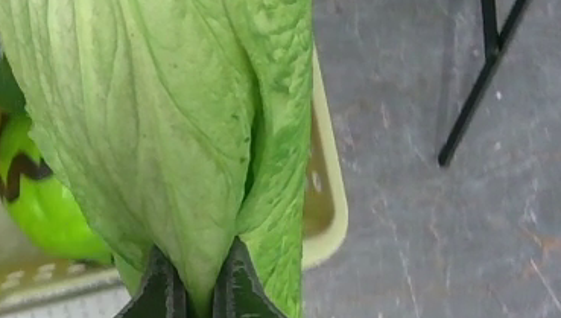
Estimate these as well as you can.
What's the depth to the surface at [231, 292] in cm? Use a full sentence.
Relative to the camera, the surface at [231, 292] sits at a depth of 10.8 centimetres.

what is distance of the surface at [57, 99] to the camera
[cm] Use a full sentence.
Measured from the camera, the surface at [57, 99] is 11.9 centimetres away.

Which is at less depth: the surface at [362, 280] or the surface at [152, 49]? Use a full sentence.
When the surface at [362, 280] and the surface at [152, 49] are compared by distance to the camera, the closer is the surface at [152, 49].

